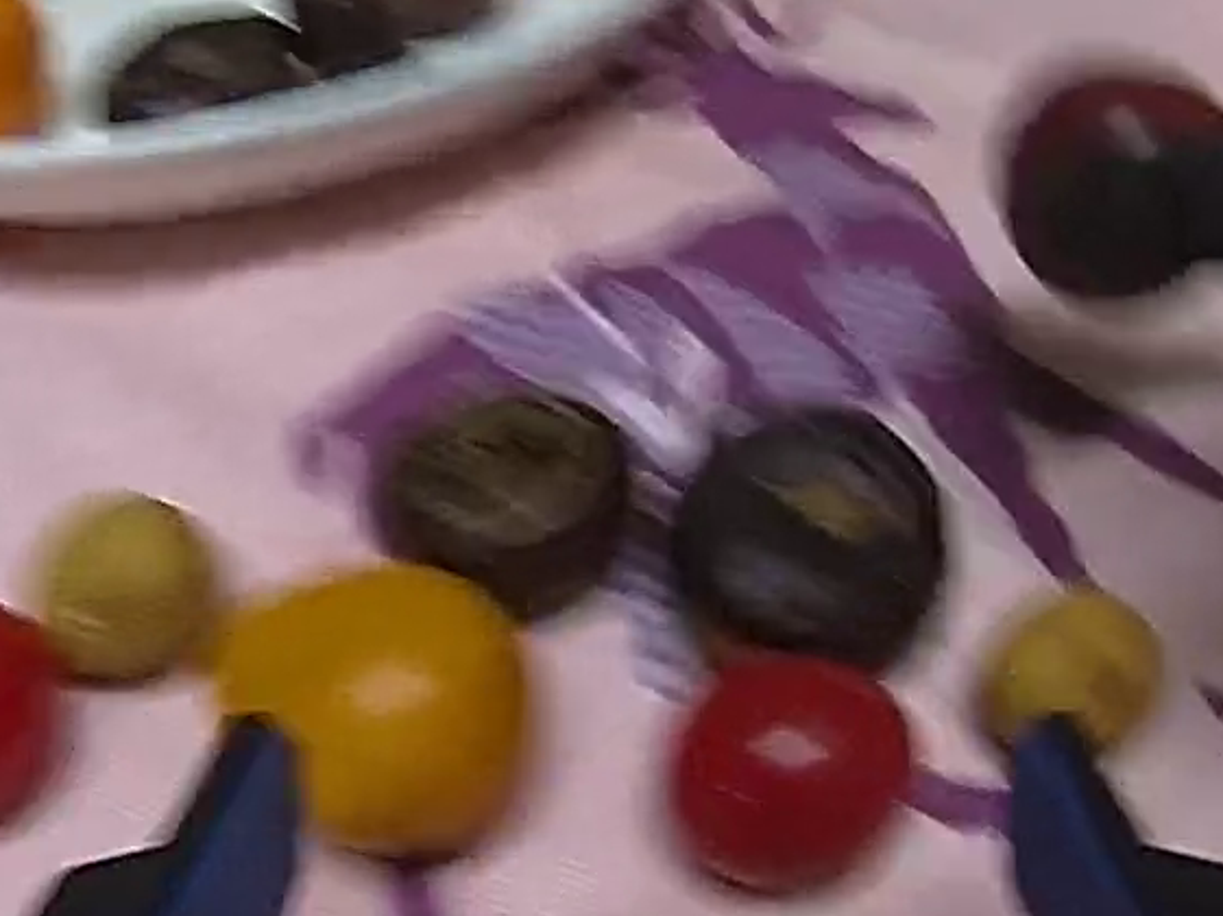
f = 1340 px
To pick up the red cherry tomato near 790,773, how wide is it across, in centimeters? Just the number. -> 3.1
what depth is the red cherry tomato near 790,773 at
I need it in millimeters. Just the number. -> 155
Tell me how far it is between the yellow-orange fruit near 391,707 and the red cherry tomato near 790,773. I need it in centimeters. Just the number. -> 4.8
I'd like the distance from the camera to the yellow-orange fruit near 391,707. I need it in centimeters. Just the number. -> 14.9
